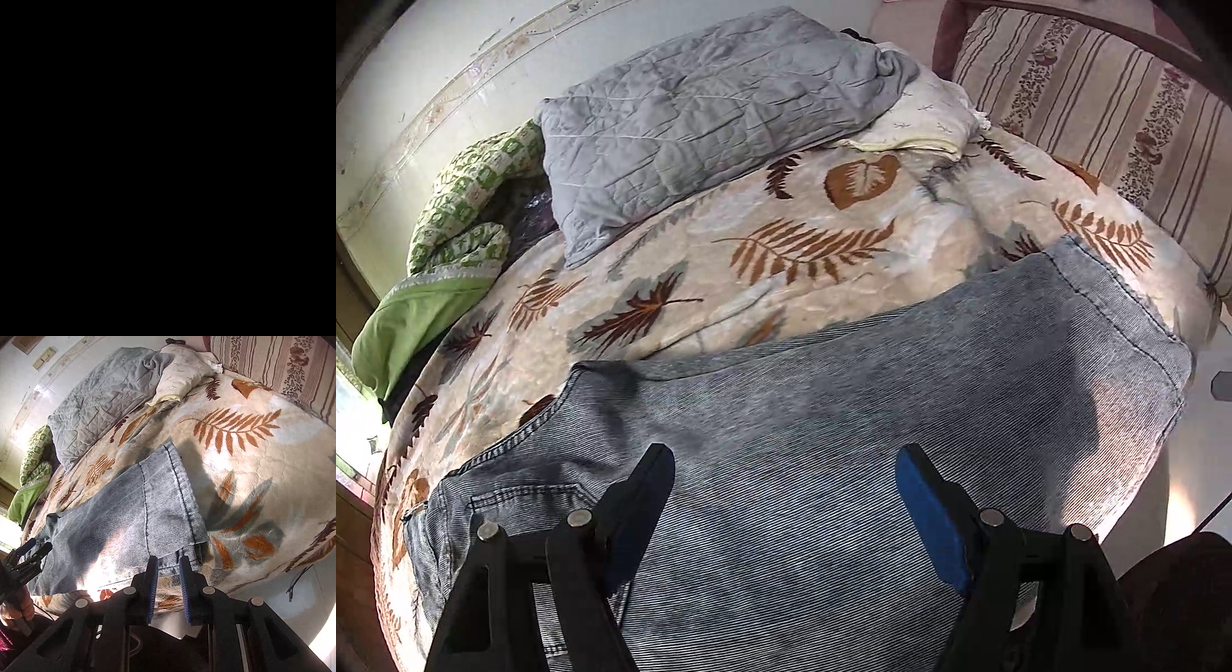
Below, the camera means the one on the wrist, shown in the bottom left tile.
the depth at the pants at pixel (138, 516) (centimetres)? 20.5
Give me the direct distance from the pants at pixel (138, 516) to the surface at (211, 407). Measure in centimetres. 28.0
depth from camera for the surface at (271, 441)
Measure in centimetres. 17.4
